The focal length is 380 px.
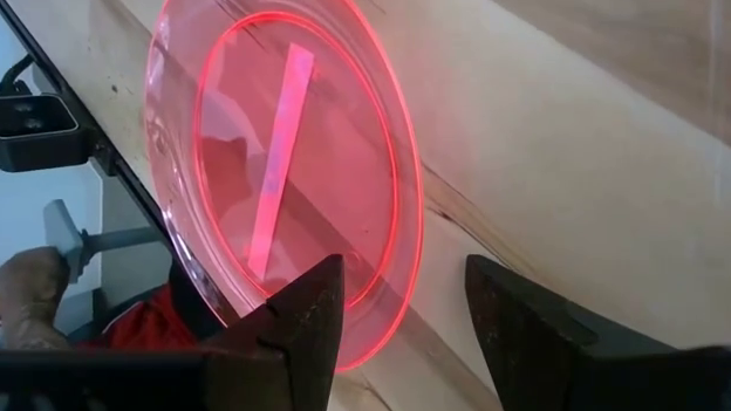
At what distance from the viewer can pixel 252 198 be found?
0.584 feet

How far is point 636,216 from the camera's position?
84 mm

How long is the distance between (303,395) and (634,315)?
0.078 m

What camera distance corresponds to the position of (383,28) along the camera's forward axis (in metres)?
0.113

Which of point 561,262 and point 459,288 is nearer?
point 561,262

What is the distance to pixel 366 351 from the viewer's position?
0.152 m

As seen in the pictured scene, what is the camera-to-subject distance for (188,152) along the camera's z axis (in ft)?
0.675

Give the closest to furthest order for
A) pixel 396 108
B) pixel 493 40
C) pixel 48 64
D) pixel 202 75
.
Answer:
1. pixel 493 40
2. pixel 396 108
3. pixel 202 75
4. pixel 48 64

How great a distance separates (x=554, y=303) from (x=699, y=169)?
0.133ft

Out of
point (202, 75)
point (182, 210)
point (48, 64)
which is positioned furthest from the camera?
point (48, 64)

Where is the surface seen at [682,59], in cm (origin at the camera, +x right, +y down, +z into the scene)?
(6.2, -2.9, 7.2)

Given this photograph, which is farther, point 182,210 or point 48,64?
point 48,64

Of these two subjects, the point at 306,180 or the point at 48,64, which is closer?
the point at 306,180

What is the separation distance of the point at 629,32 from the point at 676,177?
3.2 centimetres

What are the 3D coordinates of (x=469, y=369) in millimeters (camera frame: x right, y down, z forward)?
(34, 53, 123)

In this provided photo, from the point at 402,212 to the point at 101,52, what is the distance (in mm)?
241

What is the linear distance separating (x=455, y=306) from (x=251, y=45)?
0.412 feet

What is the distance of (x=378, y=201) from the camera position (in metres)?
0.131

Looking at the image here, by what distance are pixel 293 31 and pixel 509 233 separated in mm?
101

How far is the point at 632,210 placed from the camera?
0.084 metres

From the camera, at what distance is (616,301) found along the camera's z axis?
0.296 feet

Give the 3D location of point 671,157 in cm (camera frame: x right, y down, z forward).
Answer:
(6.4, -1.0, 7.7)

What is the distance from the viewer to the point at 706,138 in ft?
0.239
